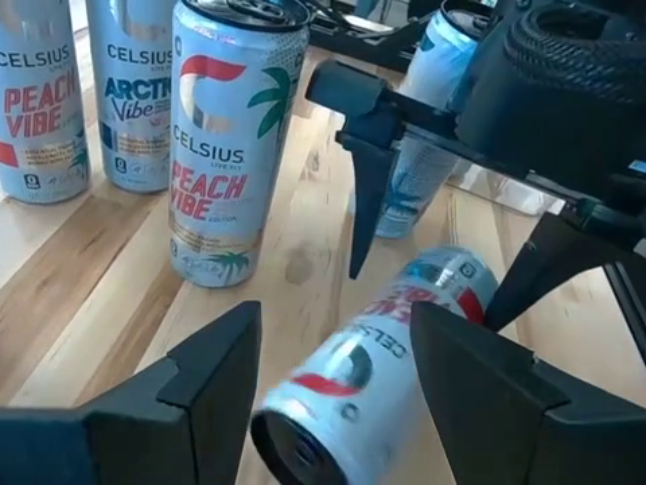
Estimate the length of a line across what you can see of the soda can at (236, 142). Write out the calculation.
Real span ≈ 5.3 cm
Edge pixels: (172, 141), (283, 144)
Span in the image = √((283 − 172)² + (144 − 141)²) = 111 px
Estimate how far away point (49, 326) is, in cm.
22.6
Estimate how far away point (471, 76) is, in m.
0.184
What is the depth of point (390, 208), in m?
0.310
